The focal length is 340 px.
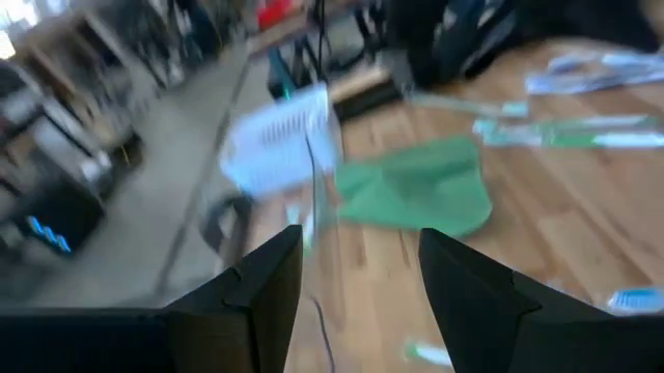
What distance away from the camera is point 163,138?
4146 millimetres

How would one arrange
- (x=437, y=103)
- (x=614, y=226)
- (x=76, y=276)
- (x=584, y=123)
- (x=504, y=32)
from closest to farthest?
(x=504, y=32) → (x=614, y=226) → (x=584, y=123) → (x=437, y=103) → (x=76, y=276)

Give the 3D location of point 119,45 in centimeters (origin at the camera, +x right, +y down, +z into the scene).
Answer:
(-311.4, -210.1, 483.1)

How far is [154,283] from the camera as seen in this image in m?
2.092

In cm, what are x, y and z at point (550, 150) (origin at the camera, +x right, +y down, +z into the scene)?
(24.9, -4.5, 38.4)

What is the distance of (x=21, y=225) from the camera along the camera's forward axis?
8.541 feet

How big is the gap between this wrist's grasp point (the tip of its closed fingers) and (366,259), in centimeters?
28.9

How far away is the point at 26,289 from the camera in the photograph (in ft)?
9.127

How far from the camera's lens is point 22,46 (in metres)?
4.190

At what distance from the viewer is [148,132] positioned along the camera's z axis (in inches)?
180.87

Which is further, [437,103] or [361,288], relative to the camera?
[437,103]

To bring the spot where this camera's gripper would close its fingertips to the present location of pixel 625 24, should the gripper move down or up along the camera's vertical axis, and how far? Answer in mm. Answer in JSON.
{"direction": "up", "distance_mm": 122}

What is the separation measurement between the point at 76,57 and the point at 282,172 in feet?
18.573

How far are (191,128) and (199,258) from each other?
7.649 ft

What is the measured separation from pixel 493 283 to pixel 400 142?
1.537 ft

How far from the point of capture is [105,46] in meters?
4.752

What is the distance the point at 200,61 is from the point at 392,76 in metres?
5.635

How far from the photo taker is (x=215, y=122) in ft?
12.113

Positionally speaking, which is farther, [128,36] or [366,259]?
[128,36]

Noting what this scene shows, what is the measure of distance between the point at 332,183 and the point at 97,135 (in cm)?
477.8

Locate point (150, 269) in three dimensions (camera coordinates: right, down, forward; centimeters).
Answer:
(-121.4, 53.4, 221.2)

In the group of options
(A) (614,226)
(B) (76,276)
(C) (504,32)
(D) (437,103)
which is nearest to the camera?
(C) (504,32)

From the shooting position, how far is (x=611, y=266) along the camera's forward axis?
27.2 centimetres

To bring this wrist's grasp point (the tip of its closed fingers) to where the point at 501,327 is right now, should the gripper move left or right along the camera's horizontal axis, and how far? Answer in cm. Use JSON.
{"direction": "right", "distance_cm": 2.2}

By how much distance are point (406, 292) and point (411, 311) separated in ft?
0.070

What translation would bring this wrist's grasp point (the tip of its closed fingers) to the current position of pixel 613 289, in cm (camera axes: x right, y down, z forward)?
(20.9, 6.0, 15.1)

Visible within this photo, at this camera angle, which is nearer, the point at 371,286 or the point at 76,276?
the point at 371,286
